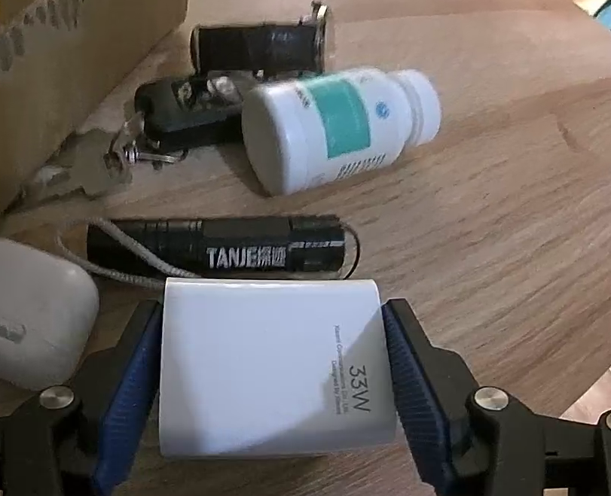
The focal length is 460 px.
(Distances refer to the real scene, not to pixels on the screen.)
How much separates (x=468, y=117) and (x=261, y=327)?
18.0 cm

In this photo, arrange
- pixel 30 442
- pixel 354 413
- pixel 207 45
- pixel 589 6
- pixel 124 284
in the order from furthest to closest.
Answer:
pixel 589 6, pixel 207 45, pixel 124 284, pixel 354 413, pixel 30 442

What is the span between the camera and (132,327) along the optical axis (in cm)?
10.2

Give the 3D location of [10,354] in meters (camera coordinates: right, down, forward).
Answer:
(-0.083, 0.034, 0.113)

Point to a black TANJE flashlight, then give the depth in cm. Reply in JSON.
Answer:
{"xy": [220, 247], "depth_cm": 14.9}

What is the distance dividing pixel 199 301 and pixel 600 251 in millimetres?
192

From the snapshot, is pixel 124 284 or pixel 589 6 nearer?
pixel 124 284

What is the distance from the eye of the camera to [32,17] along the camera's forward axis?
0.396 feet

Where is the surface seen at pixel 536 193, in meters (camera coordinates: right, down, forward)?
(0.116, -0.024, 0.210)

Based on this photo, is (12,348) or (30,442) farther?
(12,348)

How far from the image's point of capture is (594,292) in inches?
7.24

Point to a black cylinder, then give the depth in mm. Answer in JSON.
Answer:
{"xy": [261, 47], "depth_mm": 181}

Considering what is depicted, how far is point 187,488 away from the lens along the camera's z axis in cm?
12.2

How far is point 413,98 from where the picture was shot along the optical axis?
0.585ft

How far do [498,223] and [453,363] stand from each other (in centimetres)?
12.0

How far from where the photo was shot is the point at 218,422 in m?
0.099

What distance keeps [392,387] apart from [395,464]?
4.4cm

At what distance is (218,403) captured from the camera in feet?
0.332

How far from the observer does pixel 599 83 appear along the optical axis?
290 mm
